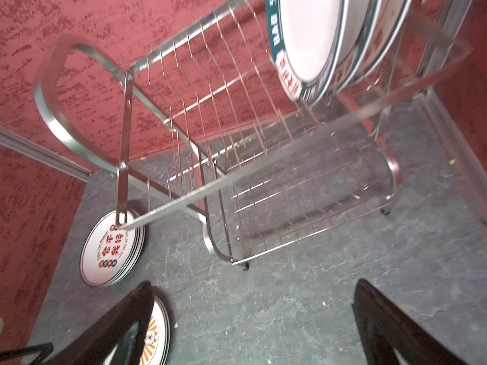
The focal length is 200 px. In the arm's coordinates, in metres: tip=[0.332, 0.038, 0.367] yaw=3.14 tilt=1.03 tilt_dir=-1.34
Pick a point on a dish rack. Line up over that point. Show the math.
Dish rack: at (295, 170)
Spot straight below the gripper: (319, 305)
Error right in the picture ≈ -0.014 m
Error up in the picture ≈ 0.275 m
Picture right, in the arm's axes = (cos(yaw), sin(yaw)) = (cos(3.14), sin(3.14)) = (-1.000, 0.002)
Picture up, in the arm's axes = (-sin(yaw), cos(yaw)) = (-0.002, -1.000)
Move = error right * picture right + error up * picture up = -0.014 * (-1.000, 0.002) + 0.275 * (-0.002, -1.000) = (0.013, -0.275) m
Target = tip + move = (0.332, 0.038) + (0.013, -0.275) = (0.345, -0.237) m
Length of the move = sqrt(0.013^2 + (-0.275)^2) = 0.275 m
Lined up before the move (within 0.02 m)? 0.275 >= 0.02, so no
